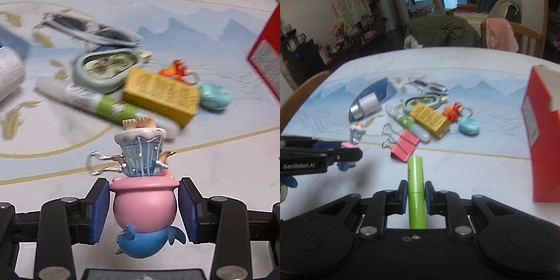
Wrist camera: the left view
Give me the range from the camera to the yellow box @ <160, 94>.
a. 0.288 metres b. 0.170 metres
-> a. 0.288 metres
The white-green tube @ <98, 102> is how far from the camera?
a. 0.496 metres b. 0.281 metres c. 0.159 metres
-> b. 0.281 metres
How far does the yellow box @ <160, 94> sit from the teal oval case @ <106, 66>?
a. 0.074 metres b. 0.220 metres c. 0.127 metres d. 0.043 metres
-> a. 0.074 metres
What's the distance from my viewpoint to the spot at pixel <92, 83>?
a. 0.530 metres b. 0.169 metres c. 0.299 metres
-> c. 0.299 metres
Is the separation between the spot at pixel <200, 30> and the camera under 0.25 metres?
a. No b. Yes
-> a. No
